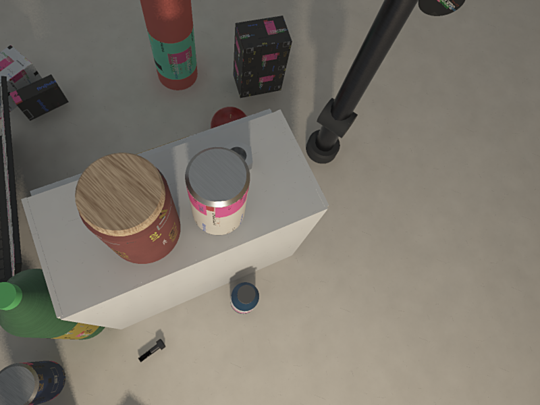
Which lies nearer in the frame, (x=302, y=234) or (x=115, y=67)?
(x=302, y=234)

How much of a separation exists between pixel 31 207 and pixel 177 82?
485mm

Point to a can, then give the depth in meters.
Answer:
(217, 189), 0.424 meters

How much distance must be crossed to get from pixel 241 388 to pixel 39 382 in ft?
1.071

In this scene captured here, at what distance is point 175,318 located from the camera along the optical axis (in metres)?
0.790

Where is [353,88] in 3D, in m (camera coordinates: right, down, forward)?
(0.137, -0.188, 0.698)

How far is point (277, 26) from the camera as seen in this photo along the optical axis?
82.0cm

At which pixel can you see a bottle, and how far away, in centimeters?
(244, 298), 70.3 centimeters

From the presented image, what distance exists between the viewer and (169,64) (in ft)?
2.808

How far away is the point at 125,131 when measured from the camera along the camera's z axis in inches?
35.35

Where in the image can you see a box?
[39, 97]

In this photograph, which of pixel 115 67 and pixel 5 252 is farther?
pixel 115 67

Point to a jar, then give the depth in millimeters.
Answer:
[129,207], 389 millimeters

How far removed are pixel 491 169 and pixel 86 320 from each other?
0.877 metres

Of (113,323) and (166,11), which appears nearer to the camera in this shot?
(113,323)

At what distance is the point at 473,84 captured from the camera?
1.034 meters

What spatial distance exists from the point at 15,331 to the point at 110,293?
0.483 feet

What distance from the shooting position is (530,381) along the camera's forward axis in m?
0.822

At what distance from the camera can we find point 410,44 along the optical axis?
3.452ft

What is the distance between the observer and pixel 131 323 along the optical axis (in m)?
0.763

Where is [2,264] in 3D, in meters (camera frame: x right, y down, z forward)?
(-0.488, 0.114, 0.775)
